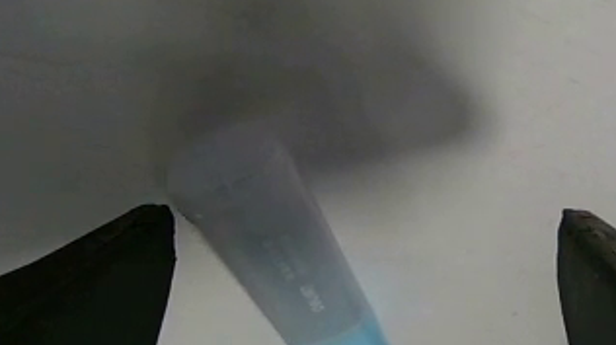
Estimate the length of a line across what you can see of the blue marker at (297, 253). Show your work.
Physical size: about 2.3 cm
Edges: (248, 293), (329, 229)
Size in pixels = sqrt((329 - 248)^2 + (293 - 229)^2) = 103 px
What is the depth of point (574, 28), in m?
0.151
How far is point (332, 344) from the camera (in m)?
0.196
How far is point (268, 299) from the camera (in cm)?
17.1
